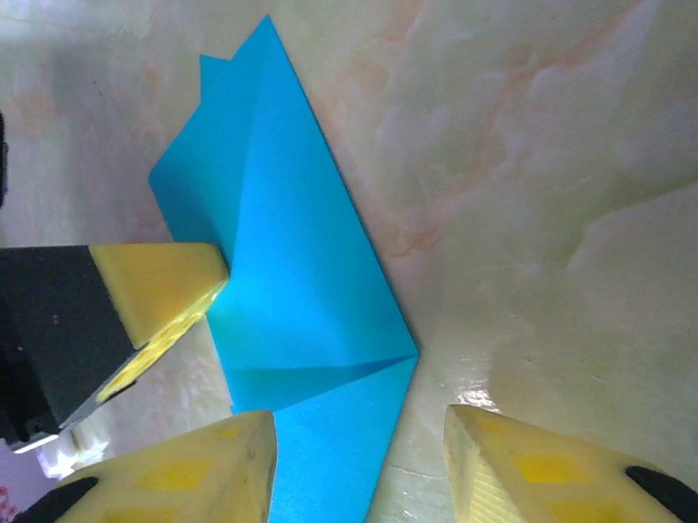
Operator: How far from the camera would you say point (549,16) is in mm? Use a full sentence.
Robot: Seen from the camera, point (549,16) lies at a depth of 73 mm.
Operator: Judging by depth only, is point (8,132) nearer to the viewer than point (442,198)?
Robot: nope
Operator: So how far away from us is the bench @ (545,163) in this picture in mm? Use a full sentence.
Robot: As far as I can tell, the bench @ (545,163) is 79 mm from the camera.
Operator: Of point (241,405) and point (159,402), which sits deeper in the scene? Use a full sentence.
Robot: Between point (159,402) and point (241,405), the one that lies farther from the camera is point (159,402).
